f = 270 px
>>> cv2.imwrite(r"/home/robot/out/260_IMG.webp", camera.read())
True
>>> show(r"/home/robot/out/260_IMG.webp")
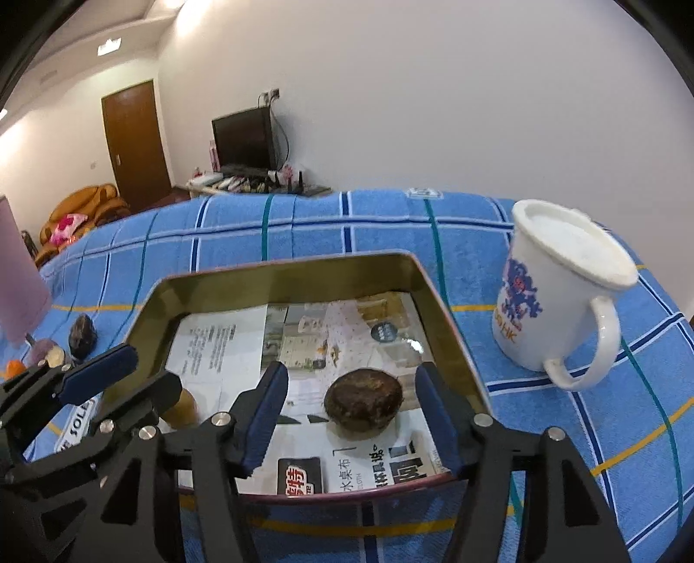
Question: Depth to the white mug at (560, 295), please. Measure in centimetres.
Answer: Roughly 11.3 centimeters.

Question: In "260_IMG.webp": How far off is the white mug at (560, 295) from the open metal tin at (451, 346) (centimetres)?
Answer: The distance is about 7.0 centimeters.

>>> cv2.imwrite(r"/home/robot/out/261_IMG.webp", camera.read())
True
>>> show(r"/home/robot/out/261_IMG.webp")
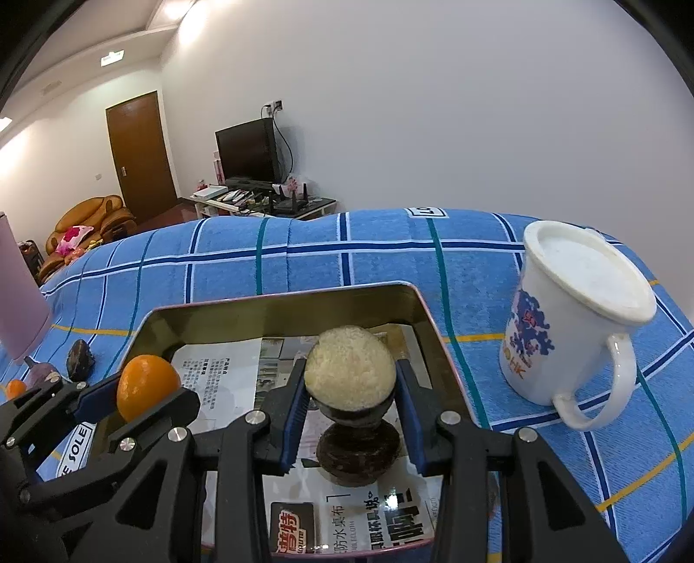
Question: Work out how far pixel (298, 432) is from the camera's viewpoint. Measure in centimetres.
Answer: 8.3 centimeters, roughly.

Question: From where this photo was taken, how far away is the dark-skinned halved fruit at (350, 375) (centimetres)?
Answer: Estimated at 9.6 centimeters.

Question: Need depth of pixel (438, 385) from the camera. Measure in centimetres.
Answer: Approximately 14.5 centimeters.

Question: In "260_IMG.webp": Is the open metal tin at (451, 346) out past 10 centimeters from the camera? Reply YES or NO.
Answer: YES

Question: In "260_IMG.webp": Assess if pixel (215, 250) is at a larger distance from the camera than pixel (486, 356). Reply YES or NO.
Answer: YES

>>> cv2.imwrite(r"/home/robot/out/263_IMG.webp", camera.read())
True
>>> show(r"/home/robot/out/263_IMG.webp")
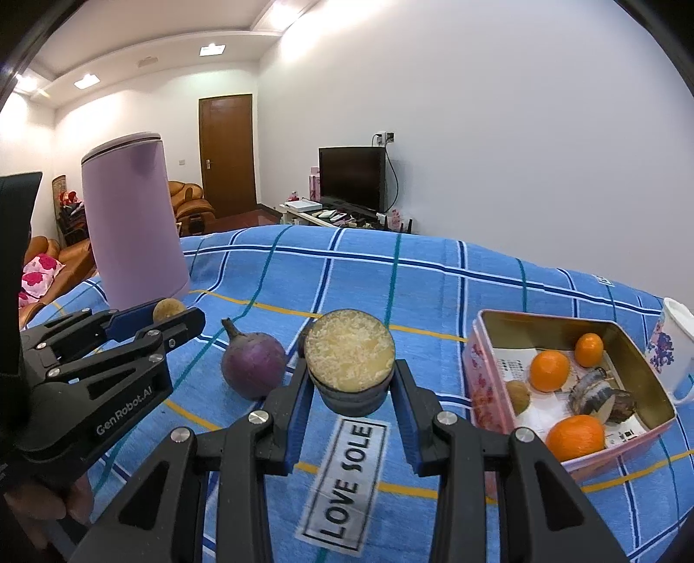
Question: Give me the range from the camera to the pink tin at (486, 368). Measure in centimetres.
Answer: Roughly 16.7 centimeters.

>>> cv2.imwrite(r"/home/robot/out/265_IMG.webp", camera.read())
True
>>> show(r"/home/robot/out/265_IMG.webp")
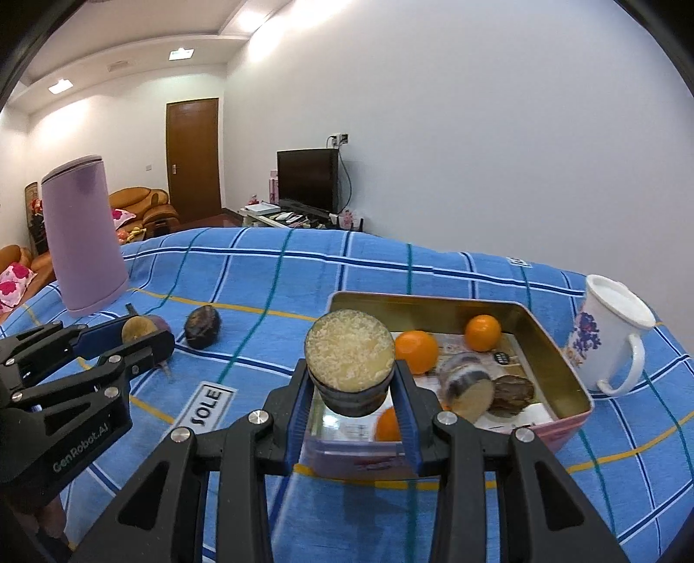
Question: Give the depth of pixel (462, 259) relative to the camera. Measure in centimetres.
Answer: Approximately 30.3 centimeters.

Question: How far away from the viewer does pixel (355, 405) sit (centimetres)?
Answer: It's roughly 10.2 centimeters from the lens.

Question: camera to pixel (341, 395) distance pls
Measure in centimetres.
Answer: 9.6 centimeters, roughly.

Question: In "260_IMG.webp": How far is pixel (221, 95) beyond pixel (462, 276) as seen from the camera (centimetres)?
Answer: My estimate is 136.5 centimeters.

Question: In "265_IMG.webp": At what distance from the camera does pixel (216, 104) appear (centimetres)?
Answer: Maybe 306.6 centimeters.

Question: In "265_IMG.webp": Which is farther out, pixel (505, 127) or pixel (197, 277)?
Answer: That's pixel (505, 127).

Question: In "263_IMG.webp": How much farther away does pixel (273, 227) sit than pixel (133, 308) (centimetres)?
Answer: The gap is 23.3 centimeters.

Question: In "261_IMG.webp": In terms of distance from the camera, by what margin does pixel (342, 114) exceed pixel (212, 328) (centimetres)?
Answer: Close to 94.1 centimeters.

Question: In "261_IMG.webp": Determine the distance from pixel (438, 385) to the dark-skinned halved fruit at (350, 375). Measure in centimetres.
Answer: I'd say 7.5 centimeters.

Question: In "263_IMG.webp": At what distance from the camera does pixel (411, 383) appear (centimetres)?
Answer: Pixel (411, 383) sits about 9.7 centimeters away.

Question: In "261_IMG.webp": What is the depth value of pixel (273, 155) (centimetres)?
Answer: Looks like 142.7 centimeters.

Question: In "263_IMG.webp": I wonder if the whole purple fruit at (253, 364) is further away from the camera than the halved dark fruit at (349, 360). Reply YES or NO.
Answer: YES

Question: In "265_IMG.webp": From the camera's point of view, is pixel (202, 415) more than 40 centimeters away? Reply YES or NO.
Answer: NO

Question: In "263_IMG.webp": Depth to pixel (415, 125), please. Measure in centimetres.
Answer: About 135.0 centimeters.

